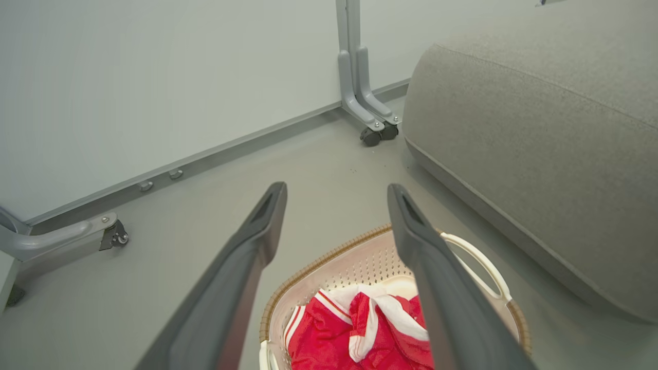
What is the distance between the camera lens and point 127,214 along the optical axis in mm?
679

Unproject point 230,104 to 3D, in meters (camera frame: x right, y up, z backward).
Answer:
(-0.268, 0.200, -0.678)

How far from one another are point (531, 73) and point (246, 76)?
0.61 m

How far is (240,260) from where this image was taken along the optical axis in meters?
0.07

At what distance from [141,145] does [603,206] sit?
2.912 feet

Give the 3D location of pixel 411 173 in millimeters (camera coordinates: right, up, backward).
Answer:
(224, 11, -680)

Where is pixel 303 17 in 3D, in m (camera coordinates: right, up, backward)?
(-0.068, 0.416, -0.644)

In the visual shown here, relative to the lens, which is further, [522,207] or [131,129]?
[131,129]

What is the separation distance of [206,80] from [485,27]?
2.018 feet

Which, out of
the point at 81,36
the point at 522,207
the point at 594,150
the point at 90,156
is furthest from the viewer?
the point at 90,156

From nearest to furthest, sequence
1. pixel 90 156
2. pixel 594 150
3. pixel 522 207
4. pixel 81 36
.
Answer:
pixel 594 150, pixel 522 207, pixel 81 36, pixel 90 156

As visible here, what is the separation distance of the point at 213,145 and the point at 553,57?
76.0cm

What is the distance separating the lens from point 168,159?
679 millimetres

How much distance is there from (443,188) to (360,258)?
34.5 centimetres

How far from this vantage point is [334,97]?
83.4 cm

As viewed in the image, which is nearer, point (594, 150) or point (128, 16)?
point (594, 150)

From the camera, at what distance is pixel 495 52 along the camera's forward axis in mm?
391

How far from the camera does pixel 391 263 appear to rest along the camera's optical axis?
0.46 metres

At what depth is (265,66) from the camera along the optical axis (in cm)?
66.8

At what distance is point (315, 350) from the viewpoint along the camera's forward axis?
1.157 feet

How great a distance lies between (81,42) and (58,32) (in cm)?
3.7

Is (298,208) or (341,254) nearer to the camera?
(341,254)

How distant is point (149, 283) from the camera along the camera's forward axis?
1.731 feet
